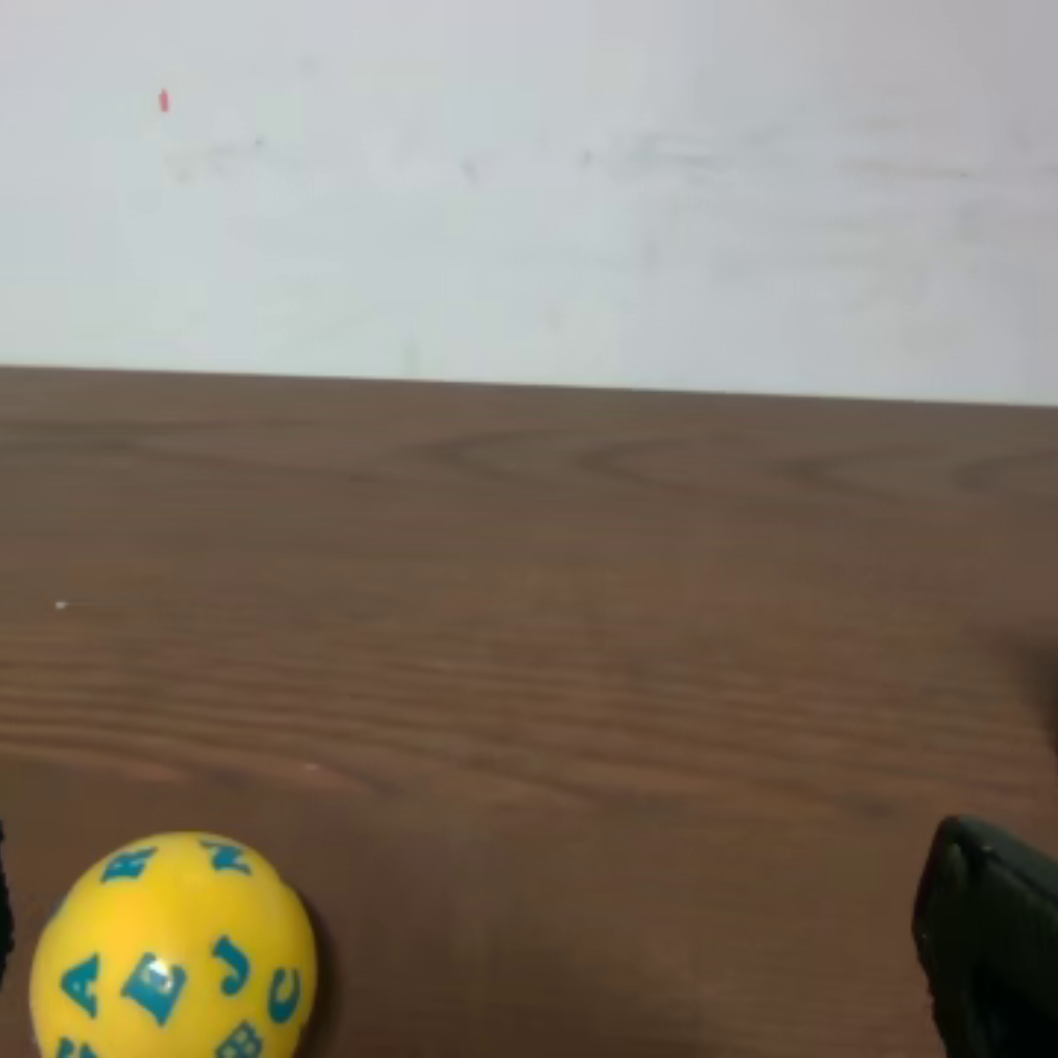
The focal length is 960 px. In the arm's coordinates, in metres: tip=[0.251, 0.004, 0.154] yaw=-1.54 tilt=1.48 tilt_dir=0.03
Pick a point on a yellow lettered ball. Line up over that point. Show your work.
Yellow lettered ball: pixel (171, 959)
Spot straight below the gripper: below the picture
Offset right in the picture ~ -0.055 m
Offset up in the picture ~ 0.062 m
Picture right, in the arm's axes = (cos(yaw), sin(yaw)) = (cos(-1.54), sin(-1.54)) = (0.031, -1.000)
Picture up, in the arm's axes = (-sin(yaw), cos(yaw)) = (1.000, 0.031)
Move = offset right * picture right + offset up * picture up = -0.055 * (0.031, -1.000) + 0.062 * (1.000, 0.031) = (0.060, 0.057) m
New position = tip + move = (0.251, 0.004) + (0.060, 0.057) = (0.311, 0.061) m
Distance to move = sqrt(0.060**2 + 0.057**2) = 0.083 m
Lined up to begin with (within 0.02 m)? 0.083 >= 0.02, so no
